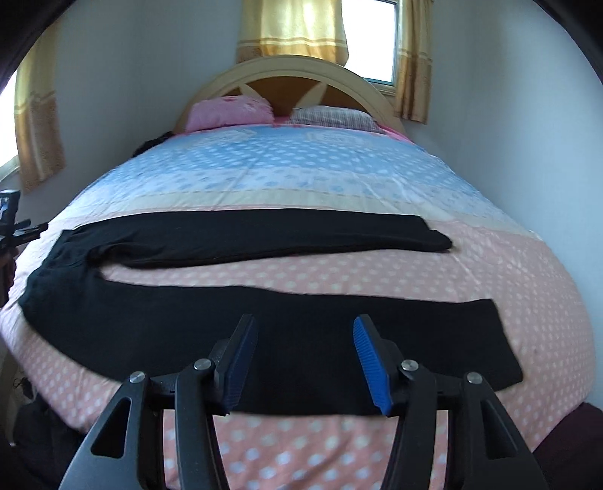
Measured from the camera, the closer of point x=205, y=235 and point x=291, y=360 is point x=291, y=360.
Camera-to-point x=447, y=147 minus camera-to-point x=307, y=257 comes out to one hundred thirty centimetres.
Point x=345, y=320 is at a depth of twenty-two centimetres.
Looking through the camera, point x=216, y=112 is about one hundred eighteen centimetres away.
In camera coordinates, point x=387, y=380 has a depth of six centimetres.
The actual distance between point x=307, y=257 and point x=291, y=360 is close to fifteen centimetres.
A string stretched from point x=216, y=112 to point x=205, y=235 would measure one hundred twenty-seven centimetres.
